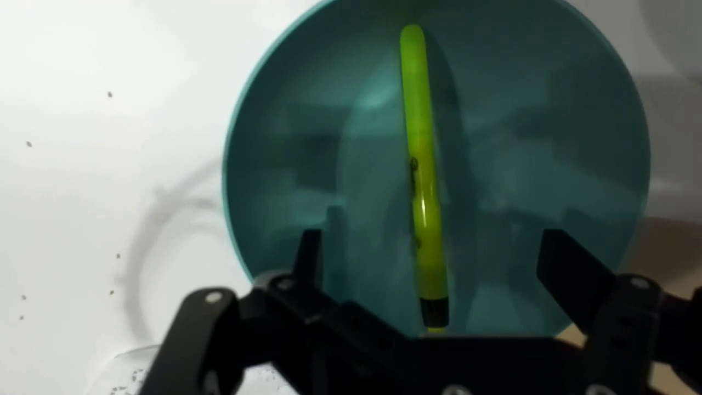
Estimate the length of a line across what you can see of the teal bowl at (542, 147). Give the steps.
Physical span ~ 17.7 cm
Opposite edges: (224, 167), (649, 167)
Span in pixels = 649 - 224 = 425 px
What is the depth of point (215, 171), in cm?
22.7
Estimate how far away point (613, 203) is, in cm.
18.7
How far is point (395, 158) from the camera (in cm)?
22.6
